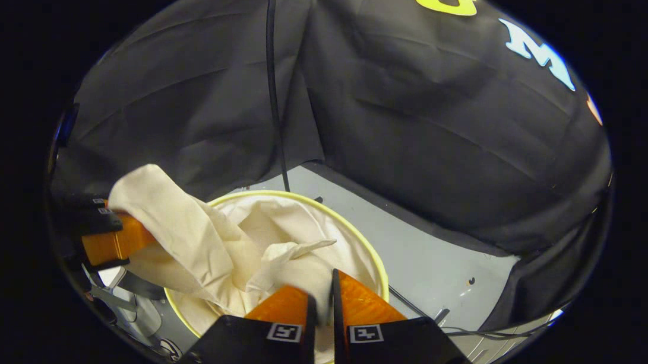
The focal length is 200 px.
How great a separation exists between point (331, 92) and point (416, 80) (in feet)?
1.209

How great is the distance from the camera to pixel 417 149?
26.24 inches

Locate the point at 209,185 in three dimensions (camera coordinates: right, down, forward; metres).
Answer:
(-0.554, 0.013, 0.801)

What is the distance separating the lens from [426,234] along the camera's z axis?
668mm

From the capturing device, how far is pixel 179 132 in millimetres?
620

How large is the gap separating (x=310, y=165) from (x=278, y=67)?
0.599m

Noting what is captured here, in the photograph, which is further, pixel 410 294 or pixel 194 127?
pixel 194 127

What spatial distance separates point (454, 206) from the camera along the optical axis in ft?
2.222

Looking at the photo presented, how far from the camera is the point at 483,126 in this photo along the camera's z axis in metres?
0.450

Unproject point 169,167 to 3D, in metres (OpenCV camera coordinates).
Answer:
(-0.704, -0.089, 0.656)

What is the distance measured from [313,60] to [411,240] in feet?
3.159

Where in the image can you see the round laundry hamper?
(363, 236)

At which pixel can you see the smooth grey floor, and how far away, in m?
(440, 259), 0.565 m

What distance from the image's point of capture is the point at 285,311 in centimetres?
8.3

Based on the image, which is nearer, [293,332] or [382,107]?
[293,332]

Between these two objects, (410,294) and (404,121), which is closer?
(410,294)

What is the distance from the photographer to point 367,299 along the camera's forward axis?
0.311ft

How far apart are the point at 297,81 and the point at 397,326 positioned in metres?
0.942

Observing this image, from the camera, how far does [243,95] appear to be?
2.253 ft
